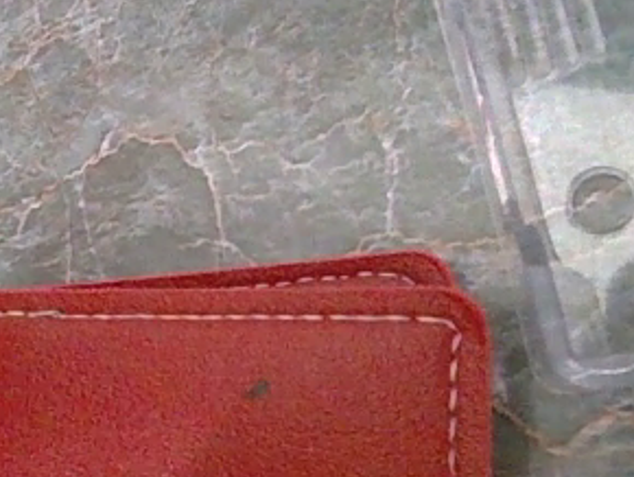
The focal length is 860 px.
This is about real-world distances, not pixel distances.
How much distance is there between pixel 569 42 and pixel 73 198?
7.0 cm

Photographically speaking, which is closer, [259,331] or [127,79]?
[259,331]

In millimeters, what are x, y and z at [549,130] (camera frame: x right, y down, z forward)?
(26, -12, 101)

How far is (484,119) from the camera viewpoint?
104 millimetres

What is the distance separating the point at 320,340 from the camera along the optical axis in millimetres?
93

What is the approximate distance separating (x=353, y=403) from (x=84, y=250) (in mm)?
52

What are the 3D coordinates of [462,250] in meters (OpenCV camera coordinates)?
(0.017, 0.002, 0.103)

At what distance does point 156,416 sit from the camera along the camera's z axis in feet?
0.32

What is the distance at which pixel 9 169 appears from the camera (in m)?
0.13

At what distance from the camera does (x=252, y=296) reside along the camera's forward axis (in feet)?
0.32

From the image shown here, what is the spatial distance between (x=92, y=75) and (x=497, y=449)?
0.08 meters

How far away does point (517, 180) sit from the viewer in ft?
0.33

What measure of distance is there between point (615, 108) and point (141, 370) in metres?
0.06

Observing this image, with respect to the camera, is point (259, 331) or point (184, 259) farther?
point (184, 259)

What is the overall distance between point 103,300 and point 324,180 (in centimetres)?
3.2

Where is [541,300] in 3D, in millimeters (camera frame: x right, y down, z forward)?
(25, 7, 99)

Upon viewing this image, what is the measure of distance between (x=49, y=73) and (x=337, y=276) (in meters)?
0.06

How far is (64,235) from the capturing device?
12.4cm

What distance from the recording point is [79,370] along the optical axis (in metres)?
0.10

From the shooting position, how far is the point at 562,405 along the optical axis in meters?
0.10
